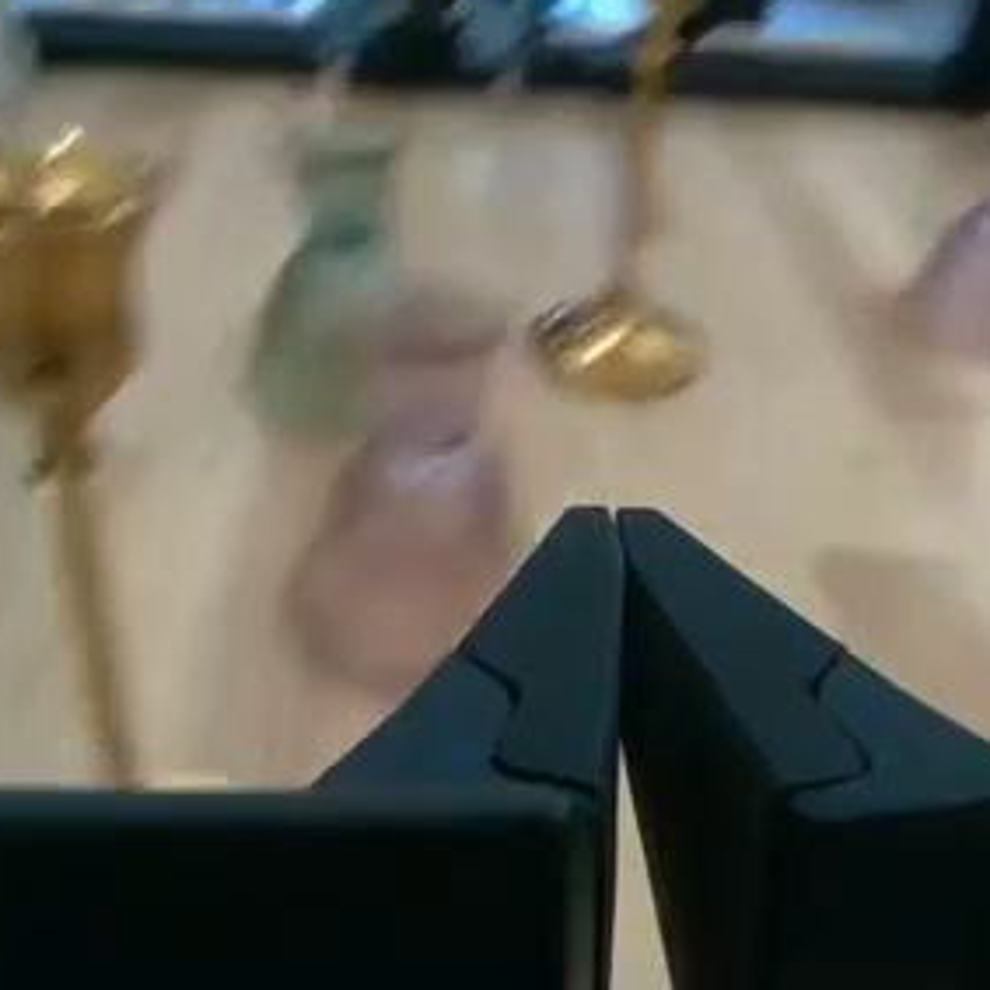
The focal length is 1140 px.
Query: Find the depth of the gold candle stick holder located at (620,344). Roughly is fine. Write numbers in words.
Result: Forty-three centimetres
Query: Can I get the width of the pink bell-shaped holder located at (404,575)? Roughly is fine. Write numbers in words.
Result: Five centimetres
Query: How far away from the viewer does the pink bell-shaped holder located at (404,575) sit? Roughly is fine. Write numbers in words.
Result: Twenty-nine centimetres
Query: The pink bell-shaped holder located at (404,575) — how long is it? Roughly is fine. Write numbers in words.
Result: Eleven centimetres
